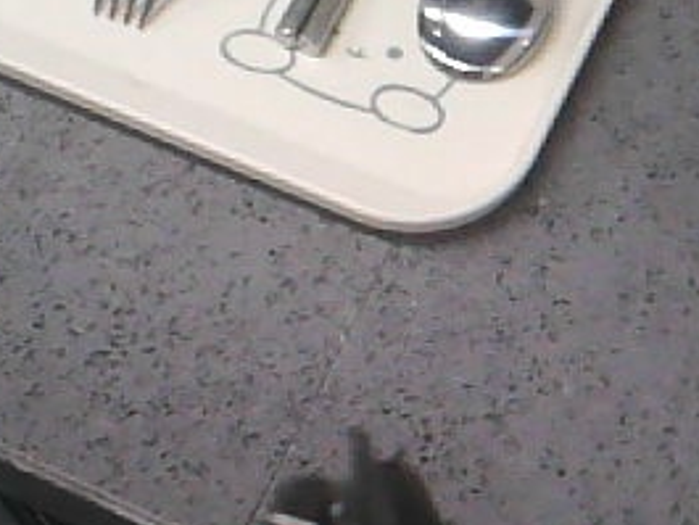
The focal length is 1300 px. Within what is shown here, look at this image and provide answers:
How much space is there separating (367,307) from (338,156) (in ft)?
0.149

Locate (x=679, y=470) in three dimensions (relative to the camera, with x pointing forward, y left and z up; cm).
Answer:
(30.7, -7.7, -4.9)

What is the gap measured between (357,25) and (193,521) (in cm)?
15.1

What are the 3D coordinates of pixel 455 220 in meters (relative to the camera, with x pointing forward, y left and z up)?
(0.326, -0.027, 0.011)

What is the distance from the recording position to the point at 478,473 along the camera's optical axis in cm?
30.8

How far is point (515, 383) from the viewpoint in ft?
1.044

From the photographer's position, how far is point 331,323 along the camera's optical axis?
32.7cm

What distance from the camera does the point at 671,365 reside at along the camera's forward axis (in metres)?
0.320

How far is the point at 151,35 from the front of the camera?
0.372 m

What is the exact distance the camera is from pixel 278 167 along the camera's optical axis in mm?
341

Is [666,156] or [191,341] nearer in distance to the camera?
[191,341]

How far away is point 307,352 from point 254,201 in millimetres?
47

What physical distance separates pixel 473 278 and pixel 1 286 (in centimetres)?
12.2

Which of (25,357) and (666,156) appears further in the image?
(666,156)

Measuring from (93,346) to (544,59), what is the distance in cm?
14.7

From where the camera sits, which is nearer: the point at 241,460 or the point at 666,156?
the point at 241,460

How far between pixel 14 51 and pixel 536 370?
173 mm

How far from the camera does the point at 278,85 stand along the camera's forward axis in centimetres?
36.2

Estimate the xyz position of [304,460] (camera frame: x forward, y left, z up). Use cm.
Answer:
(31.0, 1.1, -4.7)

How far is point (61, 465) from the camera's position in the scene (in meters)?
0.310

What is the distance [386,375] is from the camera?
32.0 centimetres
